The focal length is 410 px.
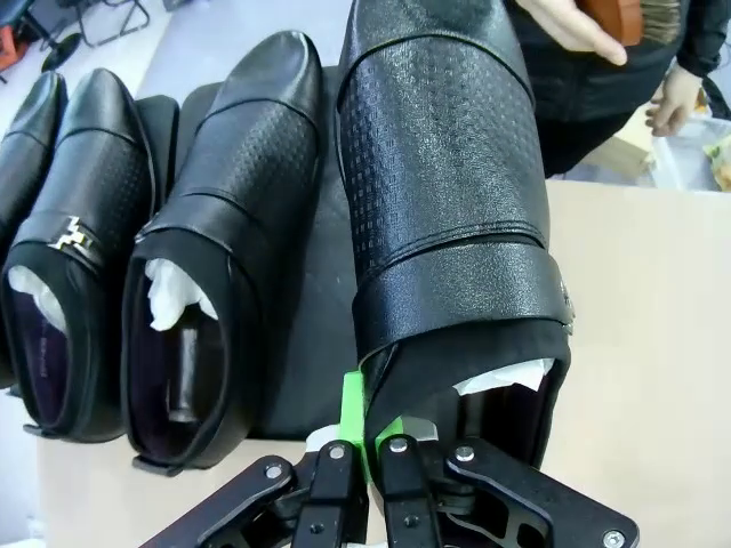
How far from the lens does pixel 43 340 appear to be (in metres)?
0.221

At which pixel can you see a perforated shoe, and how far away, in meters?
[216,263], 0.172 meters

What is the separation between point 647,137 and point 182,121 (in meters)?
1.288

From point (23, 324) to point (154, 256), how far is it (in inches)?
5.76

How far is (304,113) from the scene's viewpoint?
0.231 meters

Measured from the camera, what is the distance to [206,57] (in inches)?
62.95

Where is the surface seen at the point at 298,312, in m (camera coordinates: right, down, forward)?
(-0.045, 0.020, 0.263)

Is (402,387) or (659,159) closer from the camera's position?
(402,387)

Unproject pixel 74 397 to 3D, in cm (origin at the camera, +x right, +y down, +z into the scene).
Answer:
(-16.9, 6.8, 19.0)

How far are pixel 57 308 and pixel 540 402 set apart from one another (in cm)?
28.3

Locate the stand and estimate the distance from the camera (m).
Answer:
(314,344), 0.262 m

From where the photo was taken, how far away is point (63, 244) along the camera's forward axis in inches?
7.51

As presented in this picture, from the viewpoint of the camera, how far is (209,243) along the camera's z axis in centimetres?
17.3

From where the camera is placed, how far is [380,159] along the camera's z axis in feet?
0.392

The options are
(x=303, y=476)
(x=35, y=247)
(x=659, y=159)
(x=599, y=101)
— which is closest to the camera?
(x=303, y=476)

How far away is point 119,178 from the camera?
235 mm

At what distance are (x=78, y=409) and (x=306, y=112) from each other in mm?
223

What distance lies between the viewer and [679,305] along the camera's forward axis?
1.030 ft

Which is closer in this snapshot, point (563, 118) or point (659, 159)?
point (563, 118)
